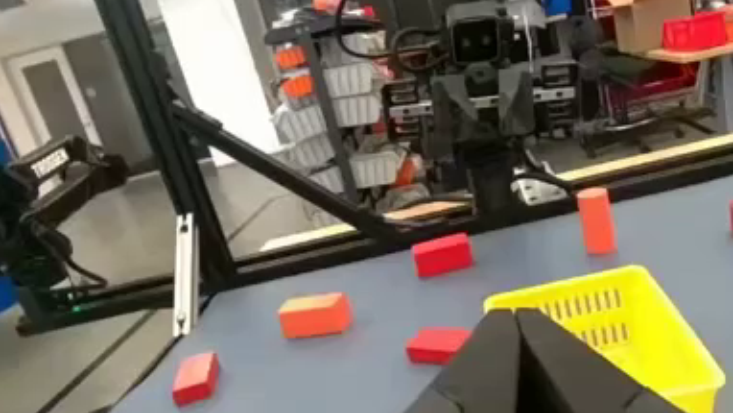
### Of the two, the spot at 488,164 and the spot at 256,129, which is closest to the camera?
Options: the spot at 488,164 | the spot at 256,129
the spot at 488,164

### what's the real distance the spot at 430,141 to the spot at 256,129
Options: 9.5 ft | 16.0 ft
16.0 ft

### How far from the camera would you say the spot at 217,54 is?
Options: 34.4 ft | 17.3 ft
17.3 ft

